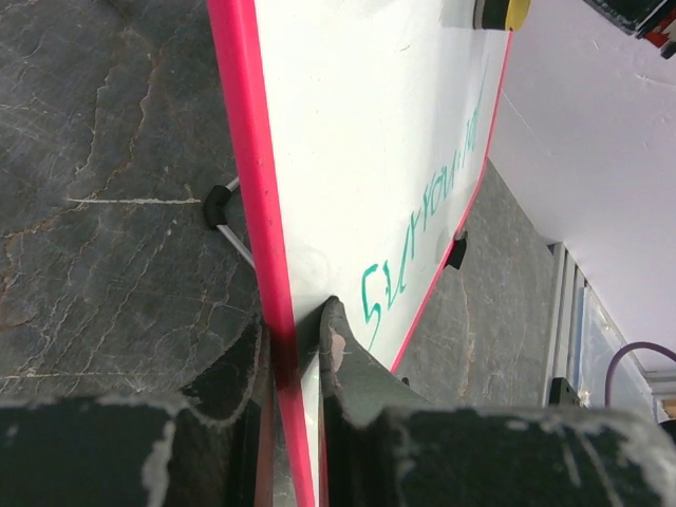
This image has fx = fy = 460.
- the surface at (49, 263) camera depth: 184 mm
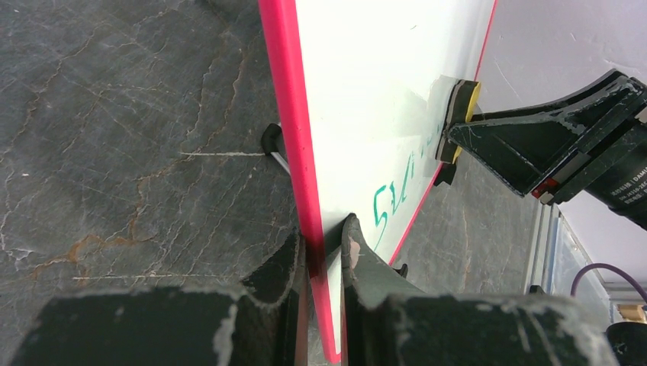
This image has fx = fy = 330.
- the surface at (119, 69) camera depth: 203 mm
